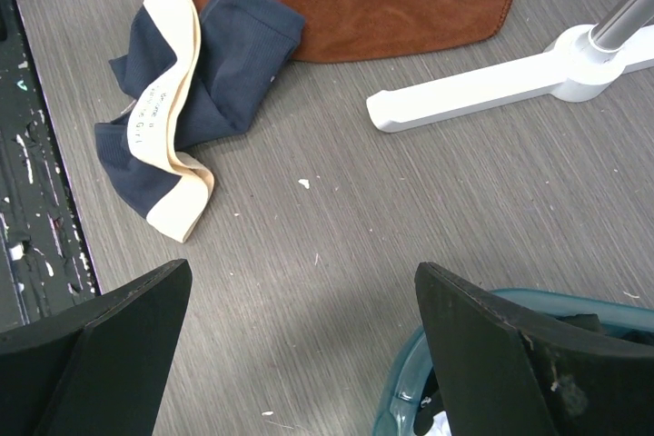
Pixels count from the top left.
[request] What is the distance between the camera and the rust cloth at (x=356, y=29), in millimetres?
[reply] In this image, the depth of the rust cloth is roughly 339 millimetres.
[request] How big is the gap between the gripper tips and the teal basket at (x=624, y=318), in millimetres?
[reply] The gap from the gripper tips to the teal basket is around 204 millimetres.
[request] Is the rust cloth within 20 millimetres of the gripper's line of approach?
[reply] No.
